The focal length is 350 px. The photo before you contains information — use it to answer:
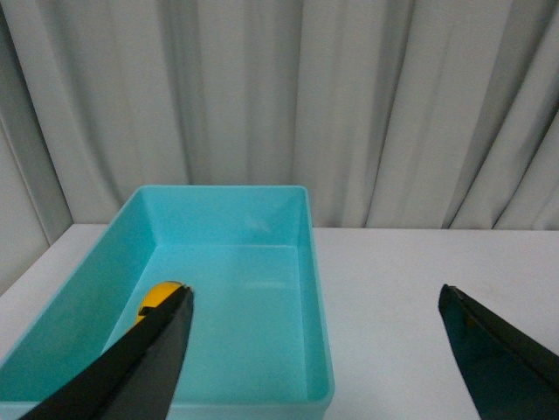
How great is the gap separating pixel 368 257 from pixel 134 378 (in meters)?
0.48

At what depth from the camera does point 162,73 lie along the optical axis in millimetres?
439

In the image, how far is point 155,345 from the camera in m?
0.07

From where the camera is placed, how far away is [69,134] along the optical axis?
1.609 ft

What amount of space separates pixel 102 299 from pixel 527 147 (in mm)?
593

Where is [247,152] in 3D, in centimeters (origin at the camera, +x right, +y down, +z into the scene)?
(-4.6, -9.1, 51.2)

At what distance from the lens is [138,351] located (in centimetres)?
7.2

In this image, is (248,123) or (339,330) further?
(248,123)

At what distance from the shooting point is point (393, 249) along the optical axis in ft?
1.78

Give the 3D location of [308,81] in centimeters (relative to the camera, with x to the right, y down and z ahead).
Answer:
(3.8, -17.1, 44.7)

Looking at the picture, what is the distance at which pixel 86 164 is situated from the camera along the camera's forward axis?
0.52 meters

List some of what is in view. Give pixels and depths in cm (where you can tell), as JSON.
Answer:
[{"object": "white bench", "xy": [419, 262], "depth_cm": 51.5}, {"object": "pale pleated curtain", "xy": [349, 106], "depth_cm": 46.8}, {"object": "yellow beetle toy", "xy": [160, 297]}, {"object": "turquoise bin", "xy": [316, 289], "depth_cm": 31.2}]

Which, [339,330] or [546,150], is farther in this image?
[546,150]

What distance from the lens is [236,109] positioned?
47.3 centimetres

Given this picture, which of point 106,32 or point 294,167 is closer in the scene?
point 106,32

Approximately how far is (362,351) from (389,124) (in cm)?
29.6

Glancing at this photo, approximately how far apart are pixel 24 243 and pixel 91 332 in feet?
0.77

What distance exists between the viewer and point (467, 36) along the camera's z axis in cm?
40.4
